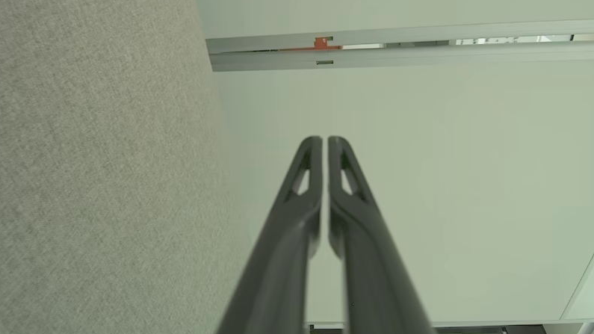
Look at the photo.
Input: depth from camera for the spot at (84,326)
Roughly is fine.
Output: It's 0.21 metres away.
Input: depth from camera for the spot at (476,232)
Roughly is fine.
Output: It's 0.97 metres away.
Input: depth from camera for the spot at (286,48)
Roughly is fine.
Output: It's 0.72 metres away.
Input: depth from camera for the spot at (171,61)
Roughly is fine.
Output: It's 0.31 metres away.
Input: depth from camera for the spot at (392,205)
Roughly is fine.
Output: It's 0.94 metres away.
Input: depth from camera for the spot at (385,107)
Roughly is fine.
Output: It's 0.78 metres away.
